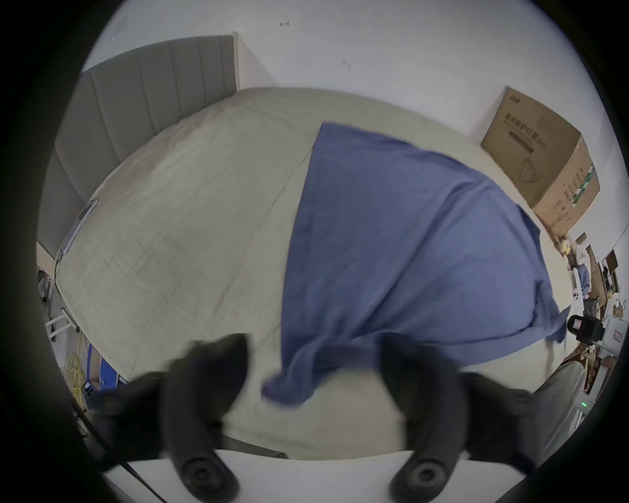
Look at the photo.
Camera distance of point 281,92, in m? 0.632
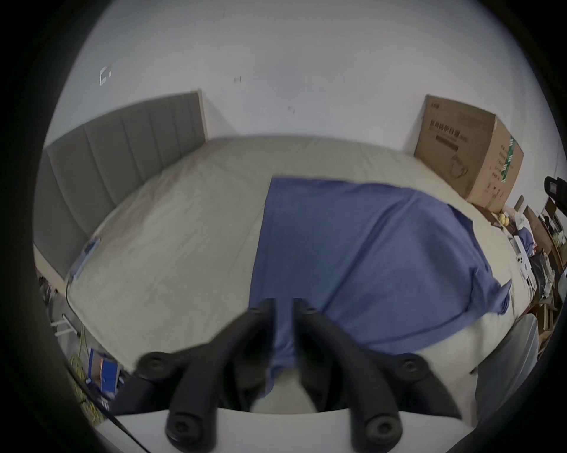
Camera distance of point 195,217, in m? 0.348
